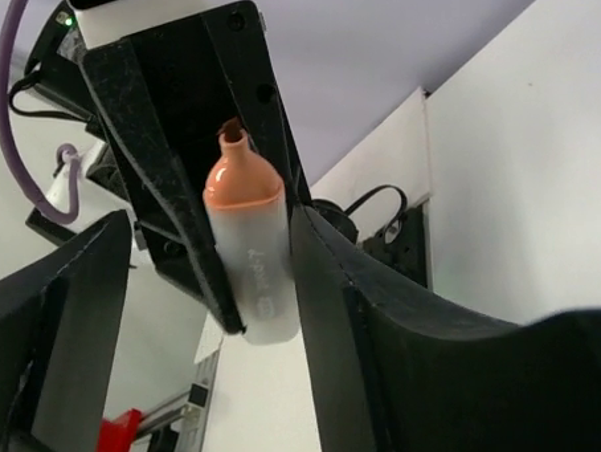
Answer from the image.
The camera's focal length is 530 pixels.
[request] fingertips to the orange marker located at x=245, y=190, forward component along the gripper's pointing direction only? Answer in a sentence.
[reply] The along-axis distance from the fingertips to the orange marker located at x=245, y=190 works out to 0.9 cm.
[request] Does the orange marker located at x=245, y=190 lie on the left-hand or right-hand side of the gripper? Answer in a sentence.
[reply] Aligning the TCP with the orange marker located at x=245, y=190 requires a shift to the right.
